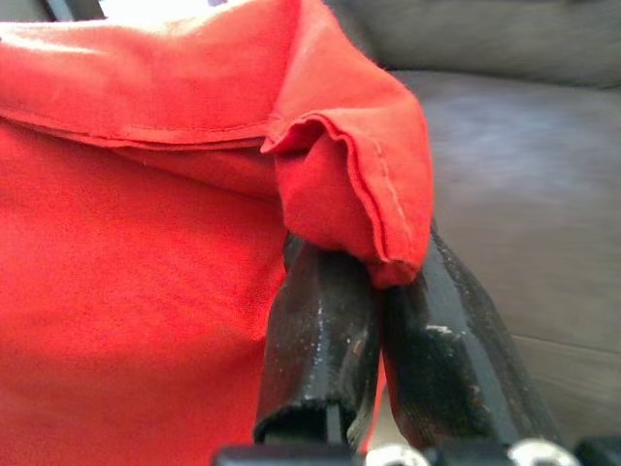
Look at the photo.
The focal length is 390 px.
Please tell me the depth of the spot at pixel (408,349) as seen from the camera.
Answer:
It's about 0.057 metres away.
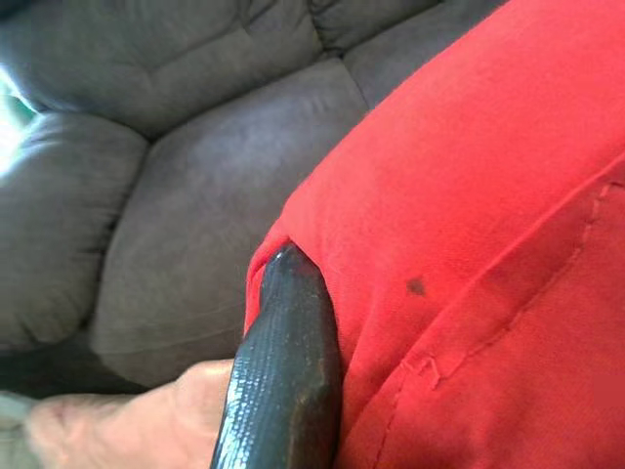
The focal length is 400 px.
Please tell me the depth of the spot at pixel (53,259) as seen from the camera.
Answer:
It's about 0.571 metres away.
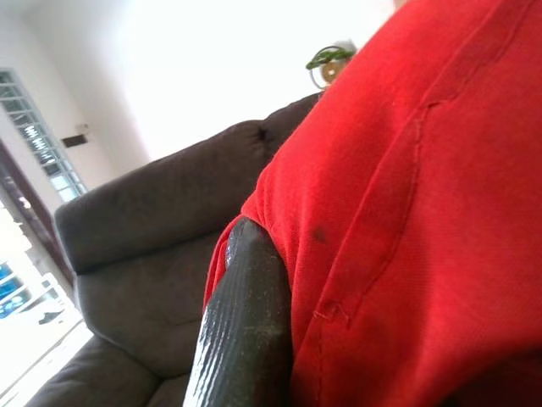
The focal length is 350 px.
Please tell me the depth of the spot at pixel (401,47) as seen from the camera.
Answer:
It's about 0.067 metres away.
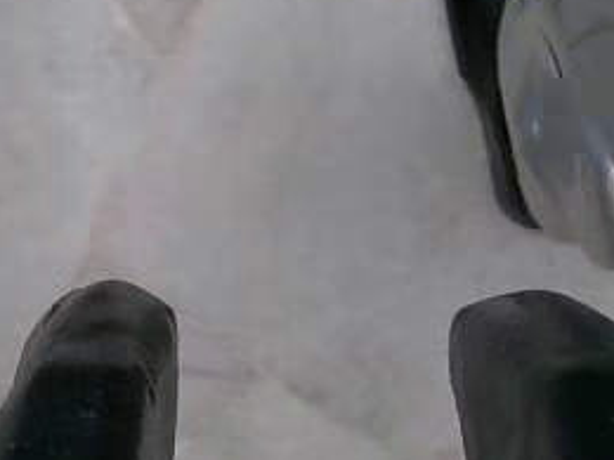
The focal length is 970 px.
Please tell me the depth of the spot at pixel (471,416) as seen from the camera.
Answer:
It's about 0.096 metres away.
